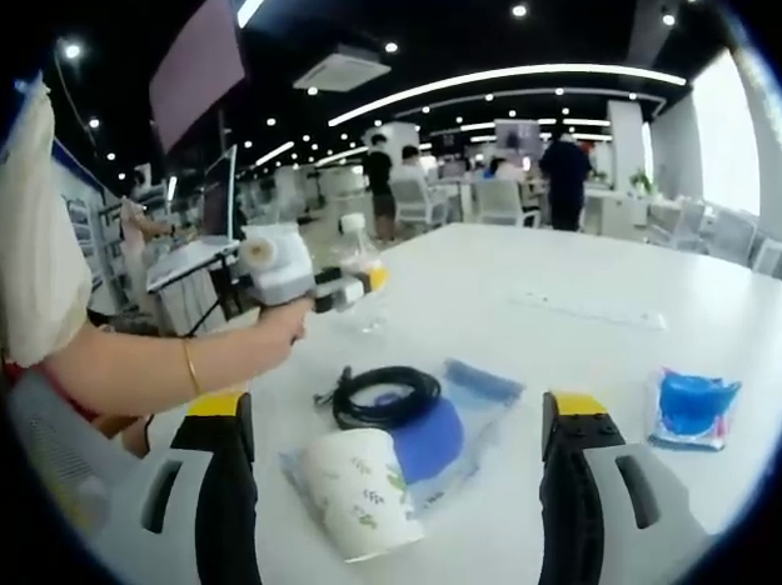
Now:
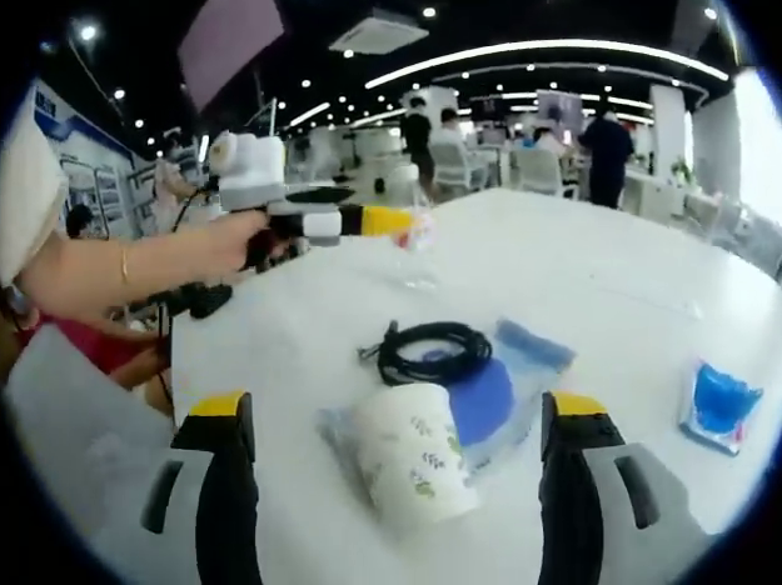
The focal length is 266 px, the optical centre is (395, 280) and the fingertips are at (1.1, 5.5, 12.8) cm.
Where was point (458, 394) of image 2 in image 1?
[404, 436]
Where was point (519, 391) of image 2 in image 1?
[469, 428]
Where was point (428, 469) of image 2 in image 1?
[369, 504]
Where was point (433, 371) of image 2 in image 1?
[383, 415]
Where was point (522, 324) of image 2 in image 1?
[469, 363]
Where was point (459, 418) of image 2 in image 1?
[406, 457]
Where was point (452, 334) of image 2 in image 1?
[401, 377]
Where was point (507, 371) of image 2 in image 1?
[455, 409]
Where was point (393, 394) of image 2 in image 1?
[334, 439]
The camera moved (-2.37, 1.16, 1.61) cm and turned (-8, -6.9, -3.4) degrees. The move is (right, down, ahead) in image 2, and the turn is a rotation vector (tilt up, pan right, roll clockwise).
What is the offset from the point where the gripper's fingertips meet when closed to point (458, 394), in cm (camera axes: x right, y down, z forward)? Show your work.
Match in image 1: (404, 436)
Lens distortion: too large to triangulate
Depth by eye ≈ 20.6 cm
Right of the camera ≈ 5.3 cm
Down from the camera ≈ 9.7 cm
From the fingertips = (right, down, depth) - fingertips = (5.3, 9.7, 20.6) - (1.1, 5.5, 12.8) = (4.2, 4.2, 7.8) cm
Is that point where the fingertips would close? no
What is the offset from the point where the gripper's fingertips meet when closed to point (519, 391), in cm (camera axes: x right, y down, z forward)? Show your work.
Match in image 1: (469, 428)
Lens distortion: too large to triangulate
Depth by eye ≈ 19.9 cm
Right of the camera ≈ 10.8 cm
Down from the camera ≈ 9.7 cm
From the fingertips = (right, down, depth) - fingertips = (10.8, 9.7, 19.9) - (1.1, 5.5, 12.8) = (9.7, 4.2, 7.1) cm
Is that point where the fingertips would close? no
